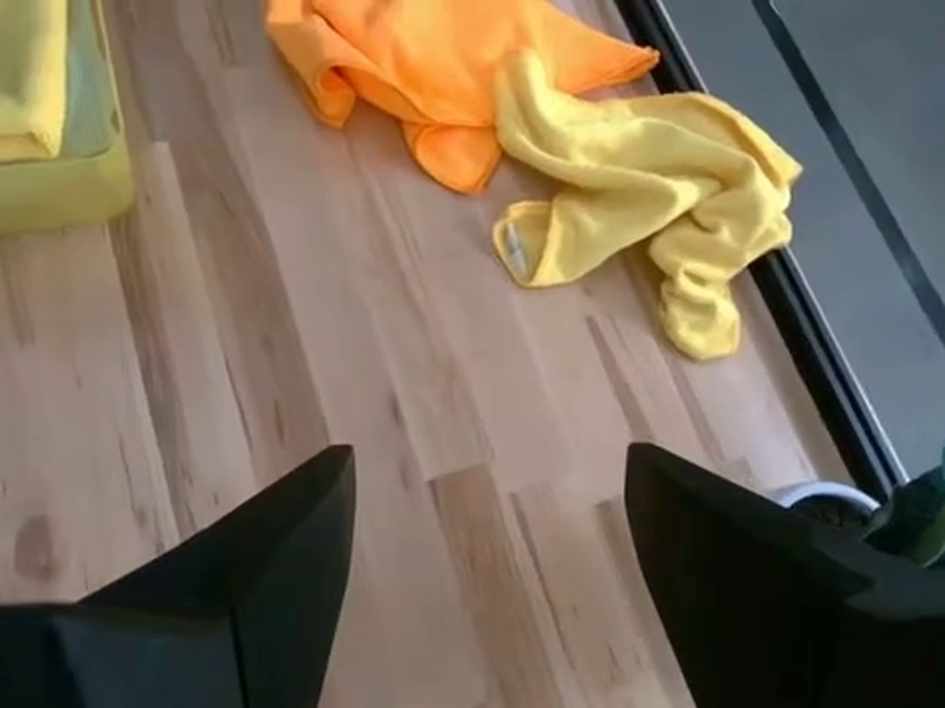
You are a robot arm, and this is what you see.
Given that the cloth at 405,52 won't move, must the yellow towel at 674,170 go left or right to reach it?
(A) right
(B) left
B
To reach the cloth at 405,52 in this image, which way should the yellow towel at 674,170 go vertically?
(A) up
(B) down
A
